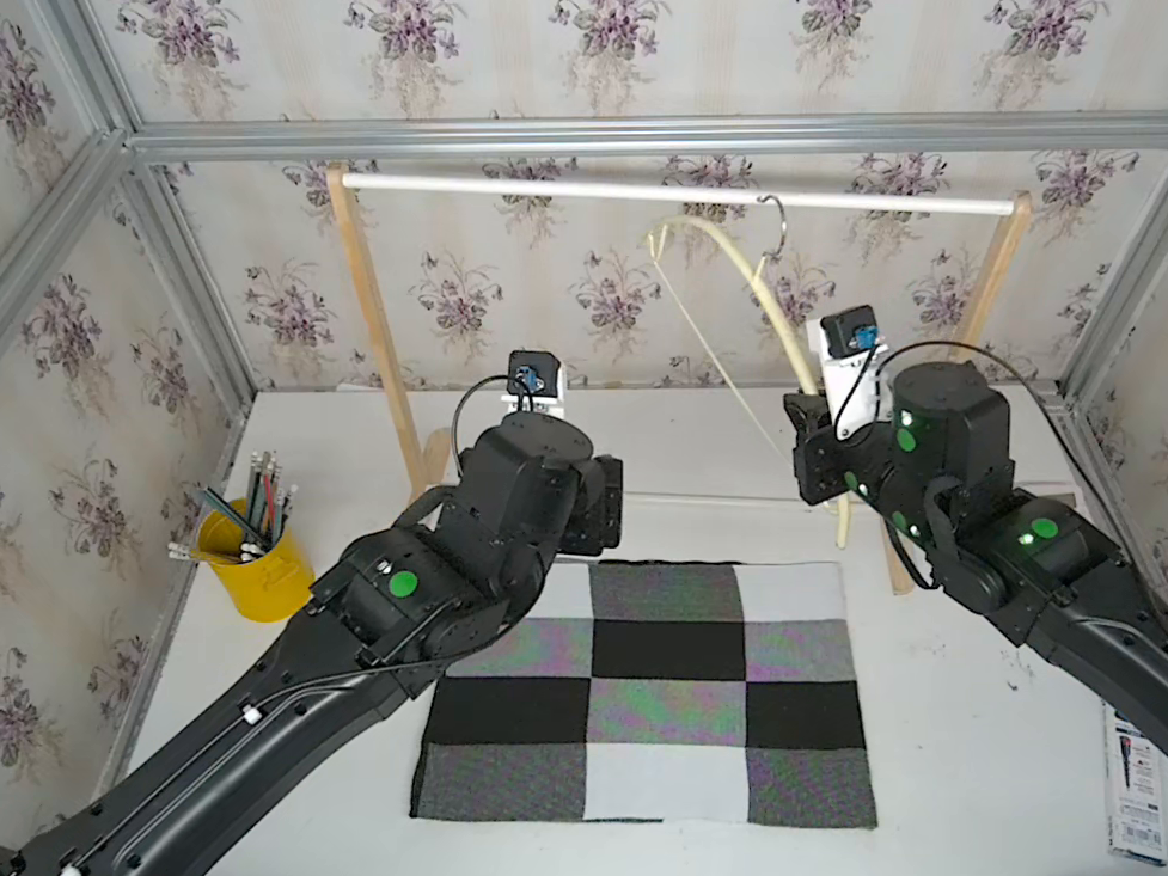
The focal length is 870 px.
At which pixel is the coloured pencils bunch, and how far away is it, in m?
(260, 530), 0.962 m
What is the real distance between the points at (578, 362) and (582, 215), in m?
0.232
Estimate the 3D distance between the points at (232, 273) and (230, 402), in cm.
20.3
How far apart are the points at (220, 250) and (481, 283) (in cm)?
33.0
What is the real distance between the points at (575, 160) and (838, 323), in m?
0.539
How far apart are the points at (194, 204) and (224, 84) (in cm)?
17.3
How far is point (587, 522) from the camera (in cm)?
62.1
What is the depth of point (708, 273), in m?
1.142
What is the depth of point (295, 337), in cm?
120.9
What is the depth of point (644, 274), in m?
1.151
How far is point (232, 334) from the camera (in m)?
1.187
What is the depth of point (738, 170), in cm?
104.0
